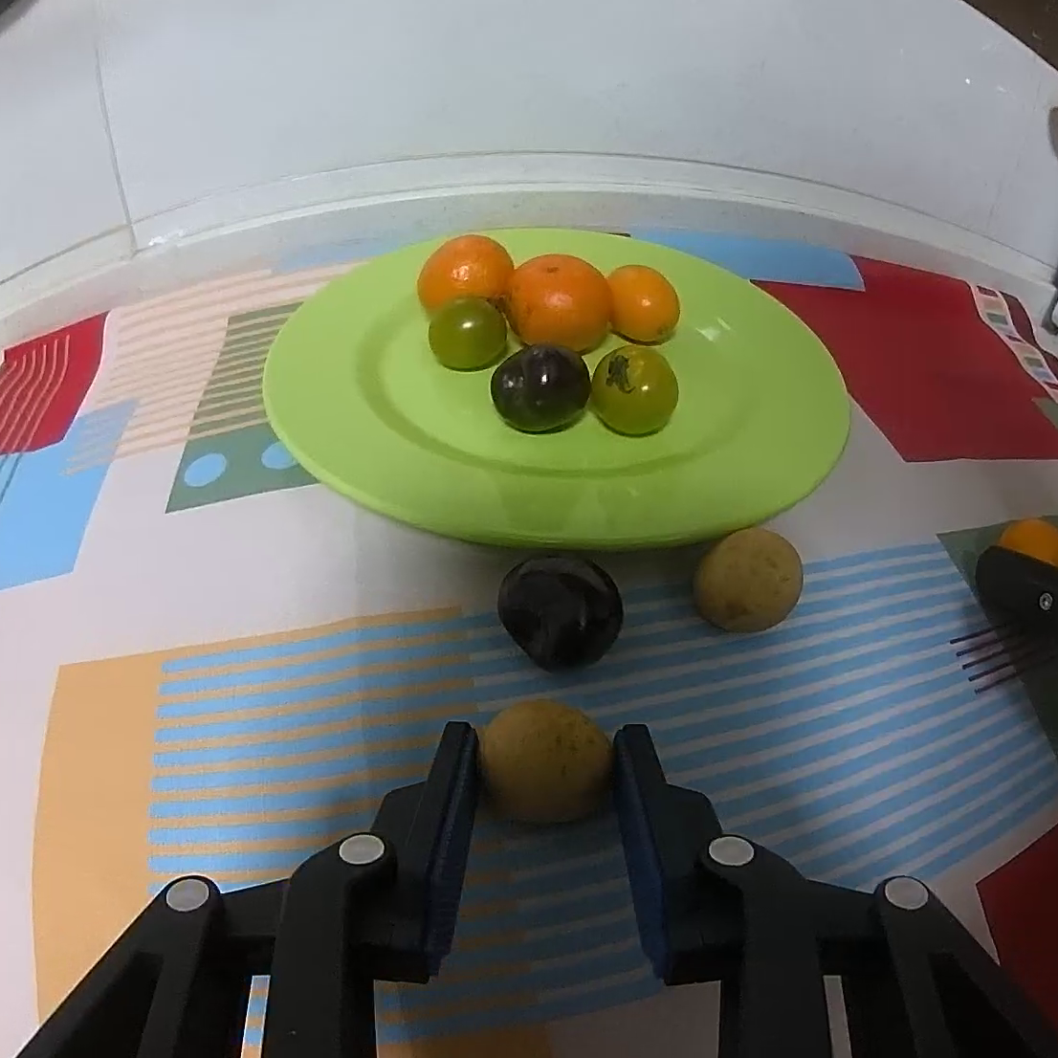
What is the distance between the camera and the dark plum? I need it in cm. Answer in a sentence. From the viewpoint of this photo, the dark plum is 12.8 cm away.
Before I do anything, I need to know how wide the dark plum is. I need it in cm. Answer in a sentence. Edge to edge, the dark plum spans 2.8 cm.
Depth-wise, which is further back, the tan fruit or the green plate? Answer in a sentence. Of the tan fruit and the green plate, the one farther from the camera is the green plate.
